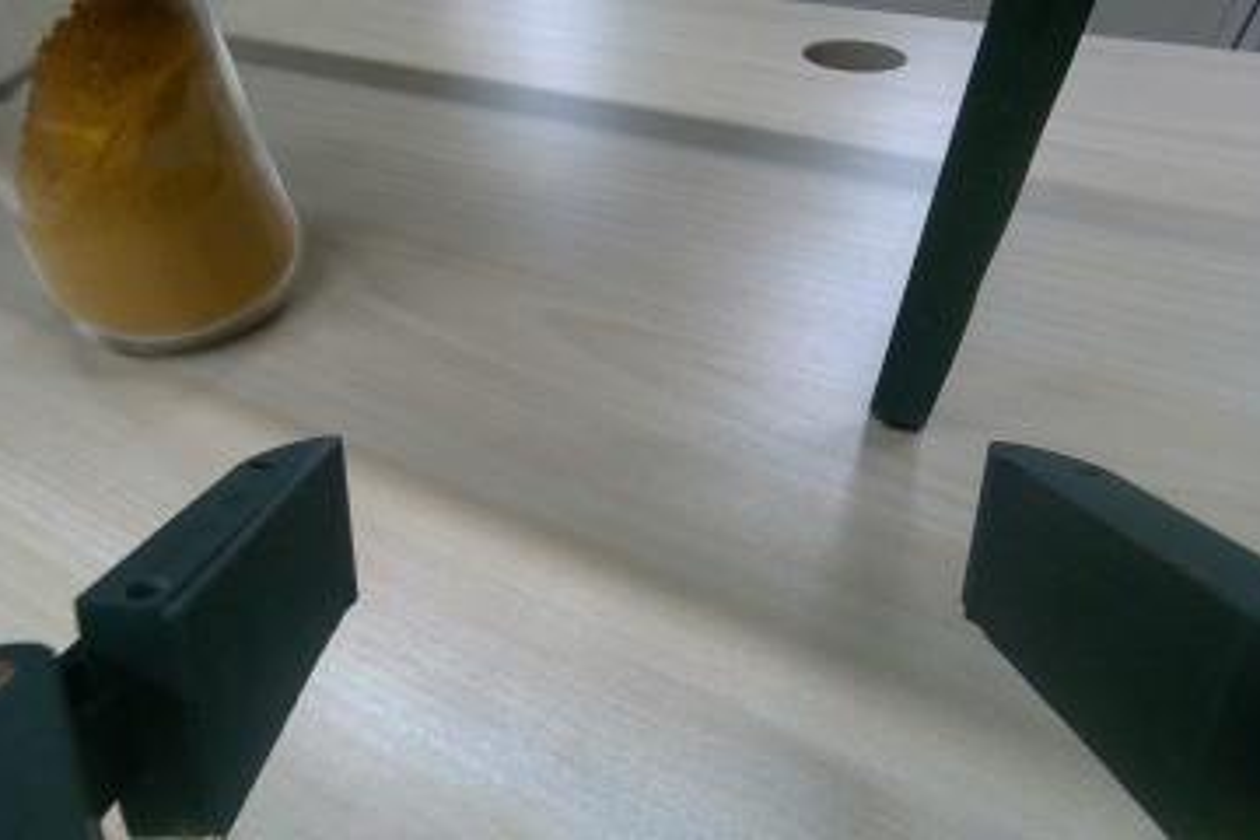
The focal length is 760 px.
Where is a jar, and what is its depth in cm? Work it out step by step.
Pixel: (145, 173)
Opposite edges: (0, 201), (240, 85)
Size in pixels = sqrt((240 - 0)^2 + (201 - 85)^2) = 267 px
Physical size: about 6.4 cm
Depth = focal length * physical size / size in pixels = 760 * 6.4 / 267 = 18.2 cm
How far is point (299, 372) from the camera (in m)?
0.203
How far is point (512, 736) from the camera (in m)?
0.131
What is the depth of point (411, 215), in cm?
26.3
